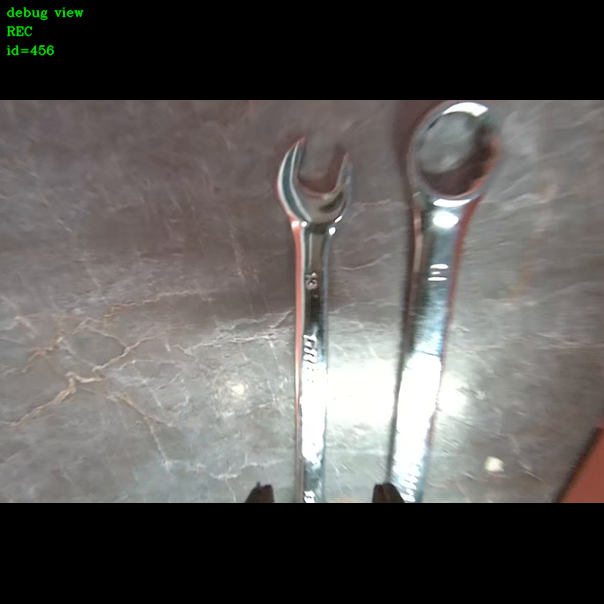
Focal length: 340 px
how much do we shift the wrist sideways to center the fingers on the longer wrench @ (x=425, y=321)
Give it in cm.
right by 3.8 centimetres
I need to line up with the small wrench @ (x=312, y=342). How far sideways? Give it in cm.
left by 0.4 centimetres
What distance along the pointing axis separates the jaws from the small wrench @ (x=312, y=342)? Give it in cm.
~5.2 centimetres
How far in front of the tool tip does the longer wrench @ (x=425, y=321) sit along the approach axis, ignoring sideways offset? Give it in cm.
~5.1 centimetres
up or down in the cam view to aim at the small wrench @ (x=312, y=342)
up
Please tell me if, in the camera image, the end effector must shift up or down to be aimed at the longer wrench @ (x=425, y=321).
up
